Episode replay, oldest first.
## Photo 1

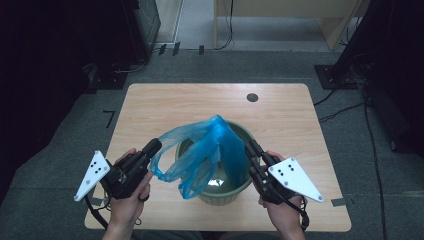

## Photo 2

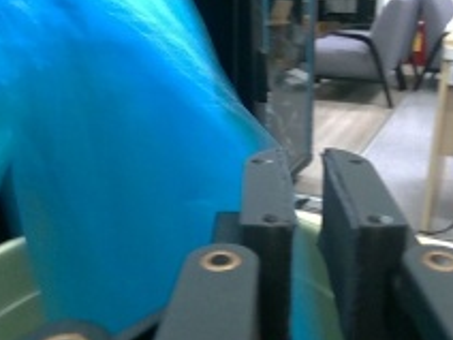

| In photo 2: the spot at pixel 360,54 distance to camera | 11 ft |
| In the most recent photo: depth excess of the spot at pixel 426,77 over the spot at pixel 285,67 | 7 ft |
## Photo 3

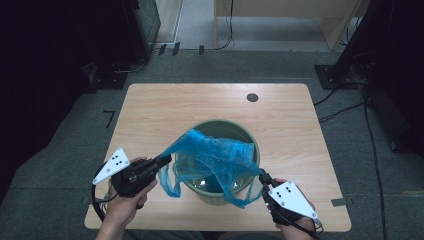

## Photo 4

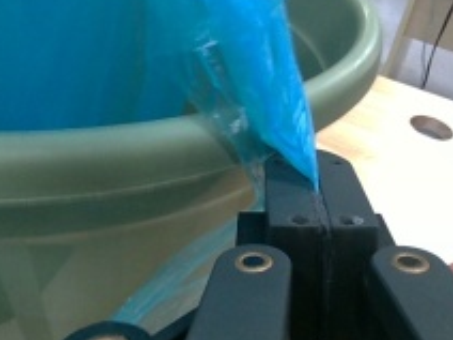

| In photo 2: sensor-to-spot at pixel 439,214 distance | 6 ft |
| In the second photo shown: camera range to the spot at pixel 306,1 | 6 ft |
